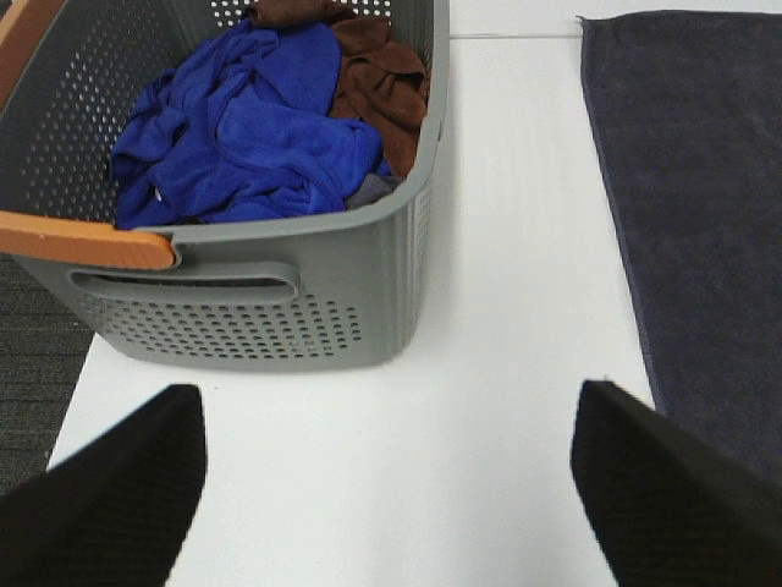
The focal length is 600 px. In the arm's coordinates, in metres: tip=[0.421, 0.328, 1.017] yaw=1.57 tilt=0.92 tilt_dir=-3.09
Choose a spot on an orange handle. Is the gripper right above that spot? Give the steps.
Orange handle: at (86, 239)
Going straight down, the gripper lands at: (408, 569)
Offset right in the picture ≈ -0.141 m
Offset up in the picture ≈ 0.118 m
Picture right, in the arm's axes = (cos(yaw), sin(yaw)) = (cos(1.57), sin(1.57)) = (0.001, 1.000)
Picture up, in the arm's axes = (-sin(yaw), cos(yaw)) = (-1.000, 0.001)
Move = offset right · picture right + offset up · picture up = -0.141 · (0.001, 1.000) + 0.118 · (-1.000, 0.001) = (-0.118, -0.141) m
Goal = tip + move = (0.421, 0.328) + (-0.118, -0.141) = (0.303, 0.187) m
Length of the move = √((-0.118)² + (-0.141)²) = 0.184 m
Lined up (within 0.02 m)? 0.184 ≥ 0.02, so no
